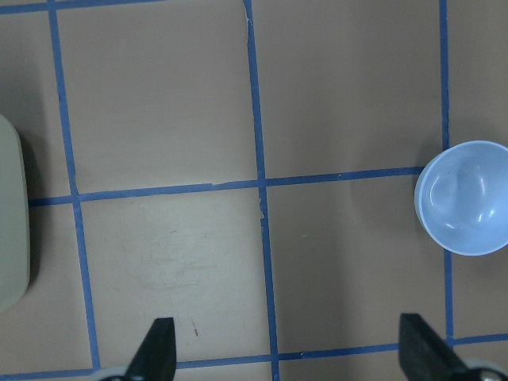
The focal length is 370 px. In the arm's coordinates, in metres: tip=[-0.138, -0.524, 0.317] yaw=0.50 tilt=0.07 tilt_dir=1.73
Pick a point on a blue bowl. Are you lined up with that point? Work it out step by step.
Blue bowl: at (461, 192)
Where the gripper would land: (261, 224)
Error right in the picture ~ 0.261 m
Error up in the picture ~ 0.036 m
Picture right, in the arm's axes = (cos(yaw), sin(yaw)) = (cos(0.50), sin(0.50)) = (0.878, 0.479)
Picture up, in the arm's axes = (-sin(yaw), cos(yaw)) = (-0.479, 0.878)
Move = error right * picture right + error up * picture up = 0.261 * (0.878, 0.479) + 0.036 * (-0.479, 0.878) = (0.212, 0.157) m
Target = tip + move = (-0.138, -0.524) + (0.212, 0.157) = (0.074, -0.367) m
Length of the move = sqrt(0.212**2 + 0.157**2) = 0.264 m
Lined up (within 0.02 m)? 0.264 >= 0.02, so no
